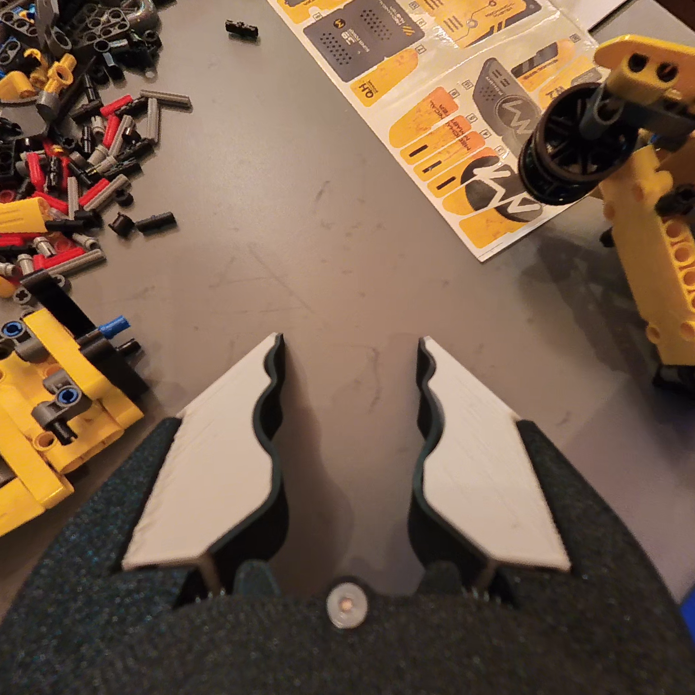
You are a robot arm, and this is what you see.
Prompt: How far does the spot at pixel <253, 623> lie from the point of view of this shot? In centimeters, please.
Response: 4.7

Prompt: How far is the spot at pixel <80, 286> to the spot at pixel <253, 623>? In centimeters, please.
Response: 16.7

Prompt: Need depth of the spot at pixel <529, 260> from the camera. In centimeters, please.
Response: 16.8

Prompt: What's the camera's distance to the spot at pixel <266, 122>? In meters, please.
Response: 0.190

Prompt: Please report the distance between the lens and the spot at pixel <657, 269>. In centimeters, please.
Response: 12.2

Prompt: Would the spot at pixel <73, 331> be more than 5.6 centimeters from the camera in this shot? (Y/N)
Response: Y

